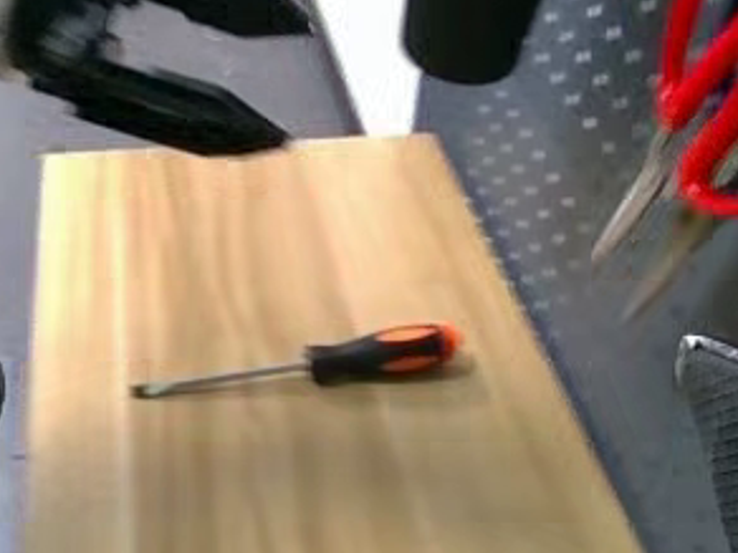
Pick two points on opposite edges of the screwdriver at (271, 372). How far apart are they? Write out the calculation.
Real span ≈ 18.2 cm
Endpoints: (135, 395), (459, 341)
Apparent span = sqrt((459 - 135)^2 + (395 - 341)^2) = 328 px
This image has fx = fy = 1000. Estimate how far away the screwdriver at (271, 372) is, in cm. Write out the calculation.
Depth = focal length * real span / apparent span = 1000 * 18.2 / 328 = 55.5 cm
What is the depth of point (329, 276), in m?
0.623
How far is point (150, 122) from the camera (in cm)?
37.1
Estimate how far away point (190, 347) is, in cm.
57.2
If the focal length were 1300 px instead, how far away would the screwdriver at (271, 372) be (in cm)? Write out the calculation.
Depth = focal length * real span / apparent span = 1300 * 18.2 / 328 = 72.1 cm
